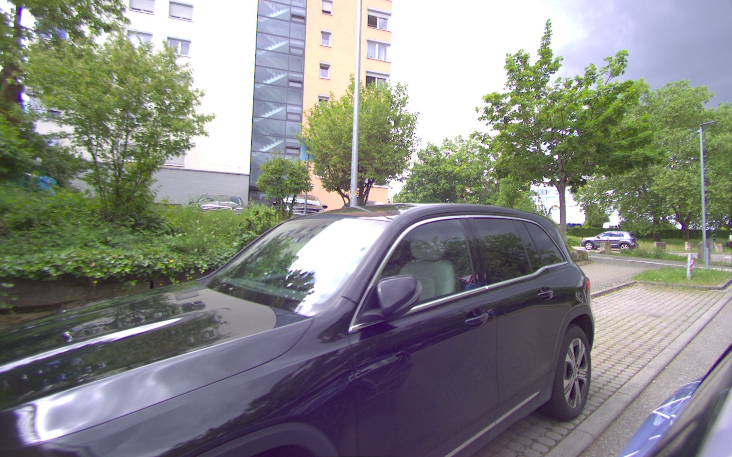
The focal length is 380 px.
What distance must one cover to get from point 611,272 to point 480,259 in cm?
1090

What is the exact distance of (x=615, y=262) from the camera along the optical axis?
14974 mm

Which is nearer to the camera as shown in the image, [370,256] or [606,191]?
[370,256]

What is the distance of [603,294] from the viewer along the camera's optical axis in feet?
27.6

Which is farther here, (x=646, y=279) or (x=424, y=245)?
(x=646, y=279)

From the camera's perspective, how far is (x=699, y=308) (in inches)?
274

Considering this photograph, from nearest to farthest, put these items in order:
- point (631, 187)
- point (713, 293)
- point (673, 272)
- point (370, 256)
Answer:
1. point (370, 256)
2. point (713, 293)
3. point (673, 272)
4. point (631, 187)

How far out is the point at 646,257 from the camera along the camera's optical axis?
16.8 meters

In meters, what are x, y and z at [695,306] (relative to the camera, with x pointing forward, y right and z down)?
(7.10, 6.27, 1.49)

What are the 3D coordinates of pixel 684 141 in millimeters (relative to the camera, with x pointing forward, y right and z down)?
(37539, 32034, -7926)

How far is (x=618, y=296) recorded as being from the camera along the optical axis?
822 cm

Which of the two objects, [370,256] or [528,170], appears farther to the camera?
[528,170]

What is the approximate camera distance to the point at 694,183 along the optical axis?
35.3 m

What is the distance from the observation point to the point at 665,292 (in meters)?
8.60

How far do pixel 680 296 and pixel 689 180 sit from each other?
3621 centimetres

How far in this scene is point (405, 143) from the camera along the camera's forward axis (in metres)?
9.97

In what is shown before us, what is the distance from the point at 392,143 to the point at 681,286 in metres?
8.15

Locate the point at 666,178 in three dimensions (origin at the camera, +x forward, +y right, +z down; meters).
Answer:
(36.87, 29.79, -4.29)

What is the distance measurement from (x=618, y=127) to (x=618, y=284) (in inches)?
380

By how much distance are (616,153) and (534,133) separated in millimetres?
3347

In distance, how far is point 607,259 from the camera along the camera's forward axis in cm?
1578

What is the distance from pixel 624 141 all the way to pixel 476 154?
49.6 m

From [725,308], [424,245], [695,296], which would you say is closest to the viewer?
[424,245]
